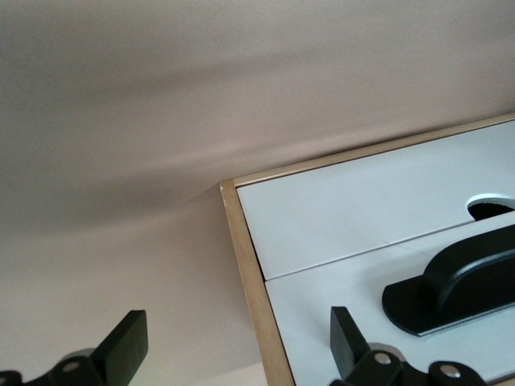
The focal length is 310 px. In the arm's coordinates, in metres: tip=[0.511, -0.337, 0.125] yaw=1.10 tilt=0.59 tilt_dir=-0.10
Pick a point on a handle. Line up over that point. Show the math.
Handle: pixel (459, 282)
Going straight down, the gripper lands at: (210, 179)
Error right in the image ~ 0.116 m
Error up in the image ~ 0.011 m, ignoring height (the point only appears below the landing spot because of the viewpoint)
Image right, in the arm's axes = (cos(yaw), sin(yaw)) = (cos(1.10), sin(1.10)) = (0.454, 0.891)
Image up, in the arm's axes = (-sin(yaw), cos(yaw)) = (-0.891, 0.454)
Move = error right * image right + error up * image up = 0.116 * (0.454, 0.891) + 0.011 * (-0.891, 0.454) = (0.043, 0.108) m
New position = tip + move = (0.511, -0.337) + (0.043, 0.108) = (0.554, -0.229) m
Distance to move = sqrt(0.043**2 + 0.108**2) = 0.116 m
Lined up before the move (within 0.02 m)? 0.116 >= 0.02, so no
